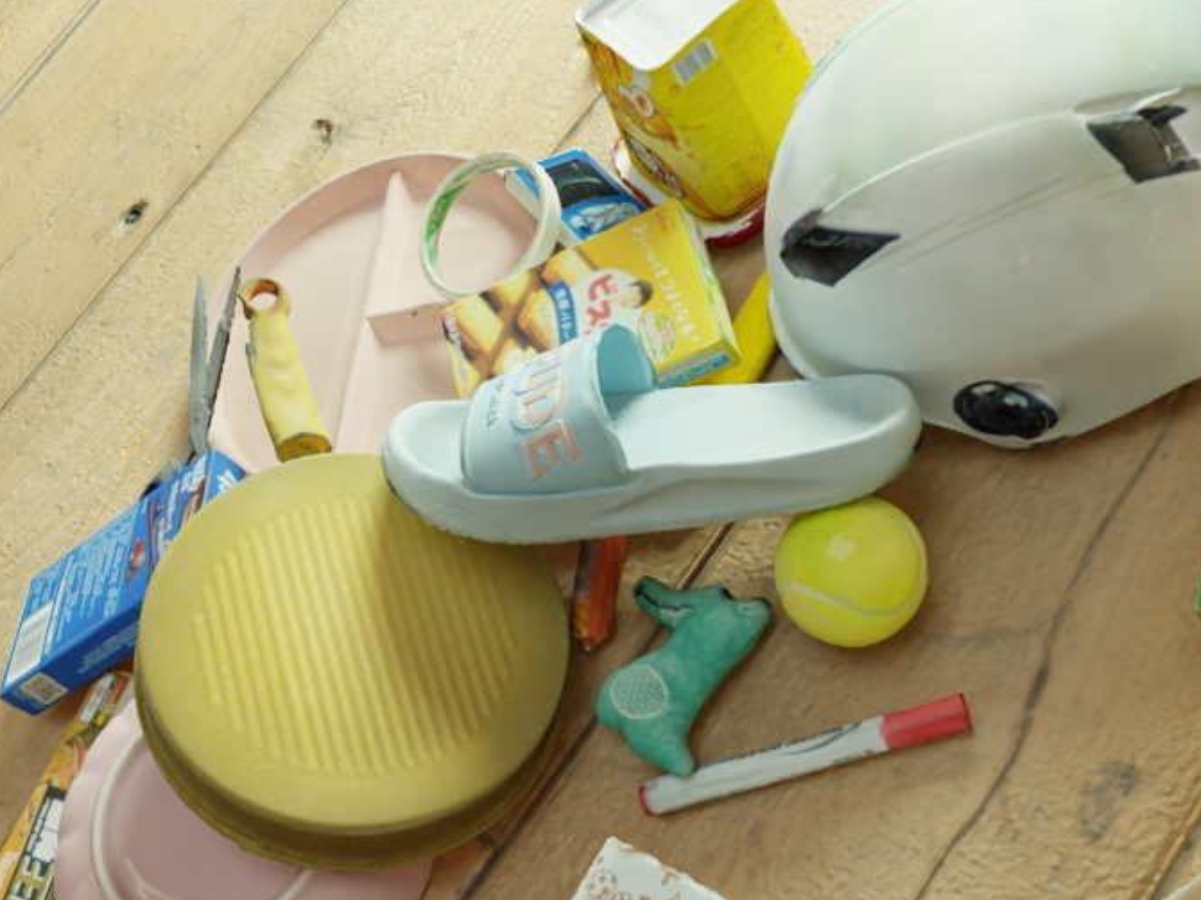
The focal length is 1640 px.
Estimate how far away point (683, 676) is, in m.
0.723
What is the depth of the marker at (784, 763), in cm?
69.5
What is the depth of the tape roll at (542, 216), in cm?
88.1
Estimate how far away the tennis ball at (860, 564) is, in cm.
70.3
